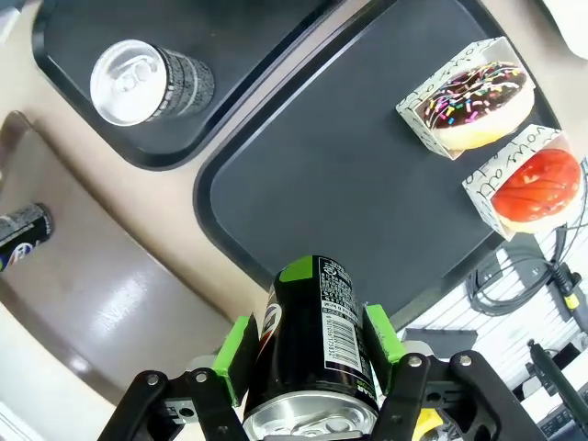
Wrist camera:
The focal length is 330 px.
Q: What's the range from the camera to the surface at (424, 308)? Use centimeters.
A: 34.0 cm
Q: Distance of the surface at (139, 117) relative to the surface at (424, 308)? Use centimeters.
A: 32.6 cm
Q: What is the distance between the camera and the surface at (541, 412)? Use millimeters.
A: 578 mm
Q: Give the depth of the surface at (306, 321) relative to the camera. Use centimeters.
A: 13.6 cm
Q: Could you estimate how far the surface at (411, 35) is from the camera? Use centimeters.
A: 24.9 cm
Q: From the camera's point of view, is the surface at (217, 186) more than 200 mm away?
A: yes
